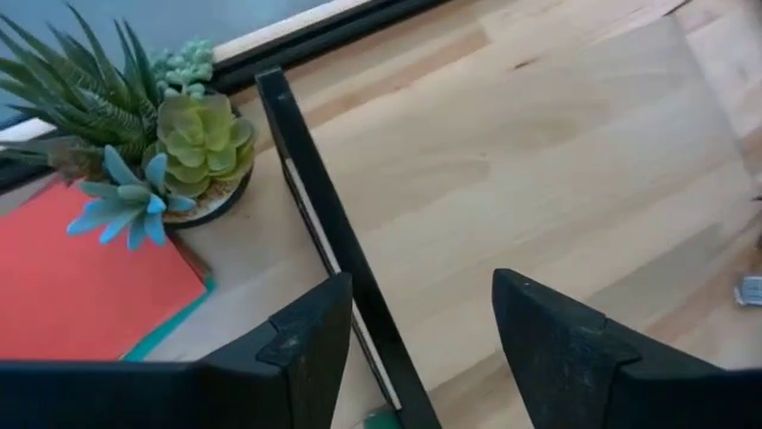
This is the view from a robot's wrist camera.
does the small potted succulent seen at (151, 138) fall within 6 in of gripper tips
No
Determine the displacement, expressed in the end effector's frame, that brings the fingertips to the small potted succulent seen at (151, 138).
Left by 5.9 in / up by 0.8 in / forward by 5.4 in
